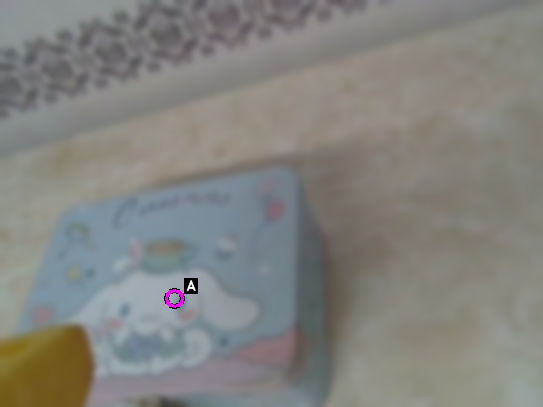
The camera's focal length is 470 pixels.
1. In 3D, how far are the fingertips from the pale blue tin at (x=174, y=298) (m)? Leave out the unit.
0.183
